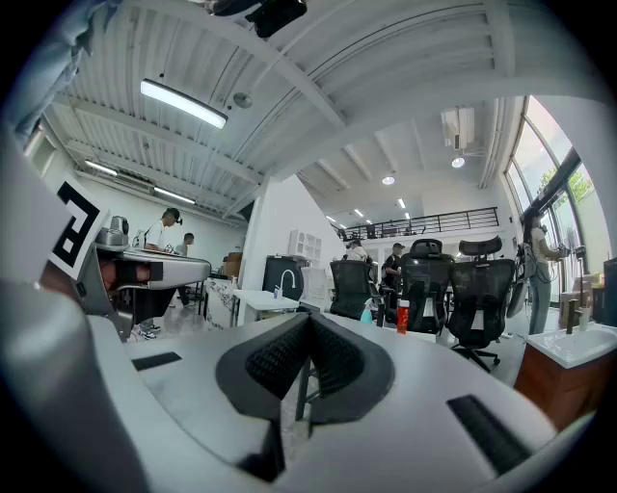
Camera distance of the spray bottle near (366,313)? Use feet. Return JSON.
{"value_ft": 2.8}
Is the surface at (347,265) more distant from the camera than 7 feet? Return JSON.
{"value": false}
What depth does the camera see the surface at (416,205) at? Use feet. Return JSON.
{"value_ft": 16.6}
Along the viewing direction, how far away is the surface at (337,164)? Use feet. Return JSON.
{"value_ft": 18.8}
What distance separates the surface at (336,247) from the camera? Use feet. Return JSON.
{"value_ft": 16.8}
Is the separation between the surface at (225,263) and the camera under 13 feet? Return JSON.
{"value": true}
